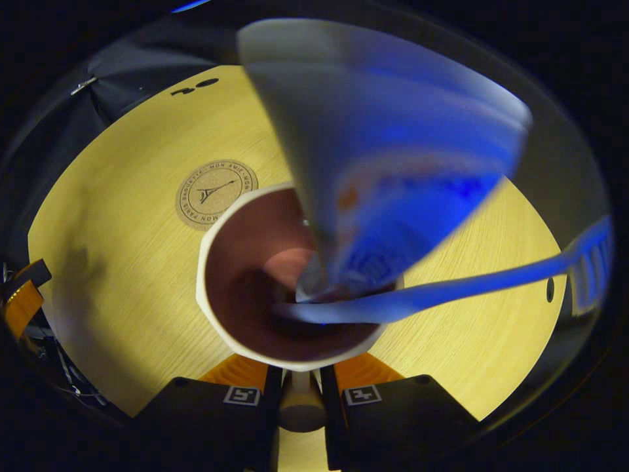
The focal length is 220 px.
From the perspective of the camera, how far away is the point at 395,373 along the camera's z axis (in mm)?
77

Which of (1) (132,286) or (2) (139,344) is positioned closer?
(2) (139,344)

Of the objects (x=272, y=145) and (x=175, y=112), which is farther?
(x=175, y=112)

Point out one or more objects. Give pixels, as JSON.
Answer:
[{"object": "toothpaste", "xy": [382, 151]}]

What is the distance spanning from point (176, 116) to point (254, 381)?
1.409 ft

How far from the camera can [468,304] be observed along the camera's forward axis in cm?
15.9

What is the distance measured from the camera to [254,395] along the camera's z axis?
0.06 metres

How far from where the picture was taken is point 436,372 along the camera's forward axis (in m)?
0.13

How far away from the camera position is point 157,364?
120 millimetres

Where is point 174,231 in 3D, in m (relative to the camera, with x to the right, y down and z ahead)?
(-0.138, -0.006, 0.176)

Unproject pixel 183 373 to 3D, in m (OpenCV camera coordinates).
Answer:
(-0.114, 0.140, 0.122)

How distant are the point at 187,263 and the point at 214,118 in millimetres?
248

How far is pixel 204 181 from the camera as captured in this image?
199mm

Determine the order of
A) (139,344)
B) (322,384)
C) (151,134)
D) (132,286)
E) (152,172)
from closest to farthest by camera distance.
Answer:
(322,384) → (139,344) → (132,286) → (152,172) → (151,134)

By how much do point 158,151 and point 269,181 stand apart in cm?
19.8

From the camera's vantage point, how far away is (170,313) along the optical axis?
144 mm

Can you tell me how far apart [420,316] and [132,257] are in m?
0.29

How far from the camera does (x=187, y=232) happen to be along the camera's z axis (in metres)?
0.18
